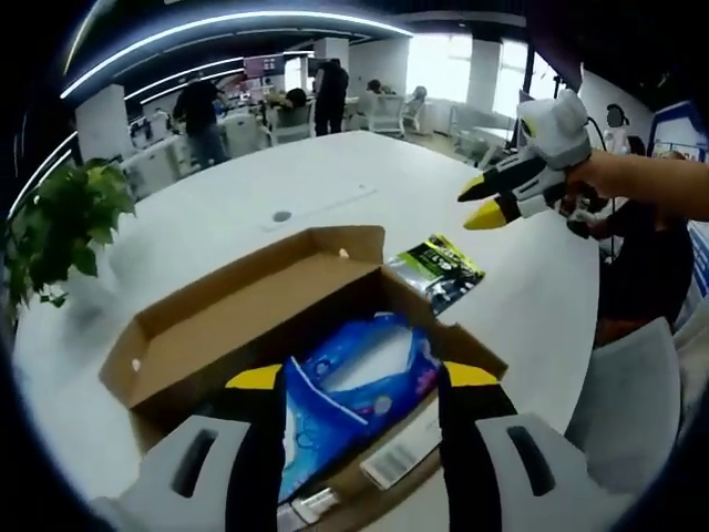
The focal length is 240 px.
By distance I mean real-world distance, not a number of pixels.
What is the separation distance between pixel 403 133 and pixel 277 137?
5.699 ft

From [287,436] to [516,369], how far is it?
0.27 m

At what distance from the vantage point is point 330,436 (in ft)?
0.50

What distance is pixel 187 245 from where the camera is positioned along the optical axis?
0.38 m

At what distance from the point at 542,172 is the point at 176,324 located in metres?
0.48

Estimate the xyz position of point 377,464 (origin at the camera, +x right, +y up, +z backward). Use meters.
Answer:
(0.010, -0.140, -0.118)

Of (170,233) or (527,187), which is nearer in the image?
(527,187)

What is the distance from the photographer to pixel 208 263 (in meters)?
0.35

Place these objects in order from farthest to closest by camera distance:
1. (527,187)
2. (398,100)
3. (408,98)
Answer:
(408,98), (398,100), (527,187)

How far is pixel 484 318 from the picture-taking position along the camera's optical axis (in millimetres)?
286

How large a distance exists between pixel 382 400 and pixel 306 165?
681 mm

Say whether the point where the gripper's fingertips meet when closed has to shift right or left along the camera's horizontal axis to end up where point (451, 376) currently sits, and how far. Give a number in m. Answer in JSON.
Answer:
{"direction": "right", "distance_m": 0.044}

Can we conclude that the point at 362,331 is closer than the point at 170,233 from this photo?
Yes

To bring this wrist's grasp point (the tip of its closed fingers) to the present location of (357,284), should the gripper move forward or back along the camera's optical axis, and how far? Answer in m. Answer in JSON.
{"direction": "forward", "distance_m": 0.093}

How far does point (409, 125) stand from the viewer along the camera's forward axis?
298.9 centimetres

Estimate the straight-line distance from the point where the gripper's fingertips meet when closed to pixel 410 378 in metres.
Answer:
0.08

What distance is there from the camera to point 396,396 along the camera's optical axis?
0.17 metres

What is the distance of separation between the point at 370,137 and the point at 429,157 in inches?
13.01

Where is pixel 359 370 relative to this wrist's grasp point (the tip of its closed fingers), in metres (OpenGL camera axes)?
(-0.001, -0.044, -0.068)

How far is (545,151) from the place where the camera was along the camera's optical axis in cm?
15.9

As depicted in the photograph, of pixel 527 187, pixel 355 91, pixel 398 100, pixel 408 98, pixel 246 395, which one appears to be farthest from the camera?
pixel 355 91

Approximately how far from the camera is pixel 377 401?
0.548ft

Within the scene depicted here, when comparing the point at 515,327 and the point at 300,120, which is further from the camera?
the point at 300,120

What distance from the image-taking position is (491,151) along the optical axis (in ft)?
6.06

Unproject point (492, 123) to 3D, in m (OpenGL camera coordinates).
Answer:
(2.494, 2.707, -3.407)

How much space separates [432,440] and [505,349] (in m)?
0.18

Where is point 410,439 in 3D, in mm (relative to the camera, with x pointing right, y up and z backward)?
(34, -127, -132)
